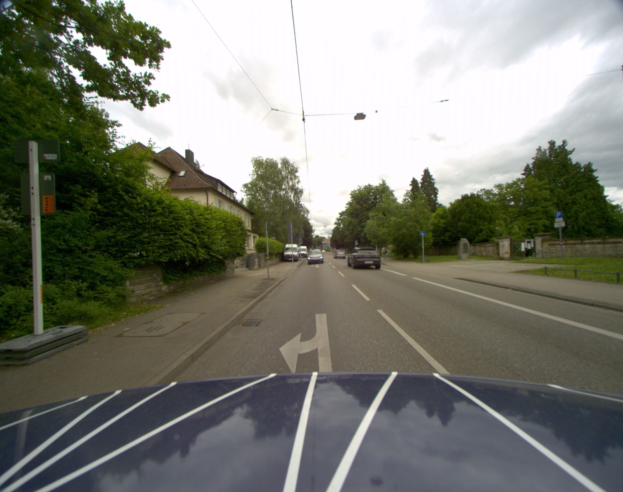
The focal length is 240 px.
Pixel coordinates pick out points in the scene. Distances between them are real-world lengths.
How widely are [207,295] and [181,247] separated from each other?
1929mm

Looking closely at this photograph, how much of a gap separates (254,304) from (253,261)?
13045 mm

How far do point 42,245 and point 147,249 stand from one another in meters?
1.95

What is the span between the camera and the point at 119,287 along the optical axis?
6.16m

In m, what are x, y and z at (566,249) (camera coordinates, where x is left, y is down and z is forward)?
(-18.03, 0.26, 16.30)

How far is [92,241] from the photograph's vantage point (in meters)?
5.74

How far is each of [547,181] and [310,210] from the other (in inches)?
1716

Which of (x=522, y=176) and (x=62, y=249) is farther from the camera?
(x=522, y=176)

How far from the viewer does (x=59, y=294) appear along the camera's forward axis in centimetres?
468

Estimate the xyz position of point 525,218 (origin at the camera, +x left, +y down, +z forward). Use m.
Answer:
(-37.41, -4.65, 40.58)

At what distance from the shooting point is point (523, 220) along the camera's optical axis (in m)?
43.5

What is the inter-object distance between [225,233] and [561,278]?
46.2ft

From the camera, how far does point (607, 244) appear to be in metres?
14.1

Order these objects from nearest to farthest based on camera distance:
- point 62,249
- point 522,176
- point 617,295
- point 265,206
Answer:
point 62,249 < point 617,295 < point 265,206 < point 522,176

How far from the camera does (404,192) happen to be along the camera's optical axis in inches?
1007

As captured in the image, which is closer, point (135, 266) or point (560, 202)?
point (135, 266)

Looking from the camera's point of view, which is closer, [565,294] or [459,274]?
[565,294]

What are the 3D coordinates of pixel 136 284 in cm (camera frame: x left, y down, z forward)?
(501, 112, 677)

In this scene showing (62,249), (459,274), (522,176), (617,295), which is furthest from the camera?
(522,176)

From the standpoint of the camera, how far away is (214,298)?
26.5 ft

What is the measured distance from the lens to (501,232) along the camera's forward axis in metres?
24.0

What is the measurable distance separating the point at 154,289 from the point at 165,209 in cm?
255

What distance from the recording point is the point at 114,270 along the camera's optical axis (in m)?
5.96
